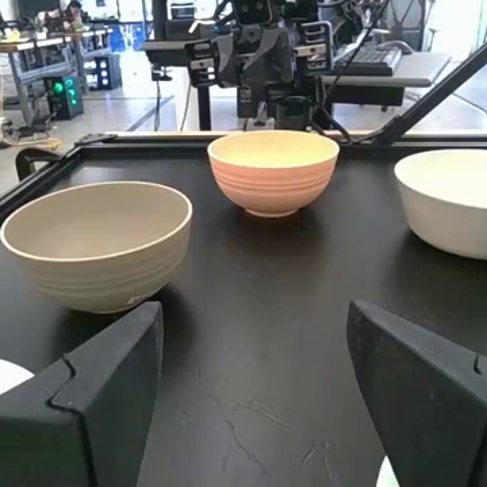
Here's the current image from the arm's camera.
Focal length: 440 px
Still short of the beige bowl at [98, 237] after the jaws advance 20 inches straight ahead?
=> No.
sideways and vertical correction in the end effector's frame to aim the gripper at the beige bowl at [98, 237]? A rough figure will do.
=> 13 centimetres to the left, 8 centimetres down.
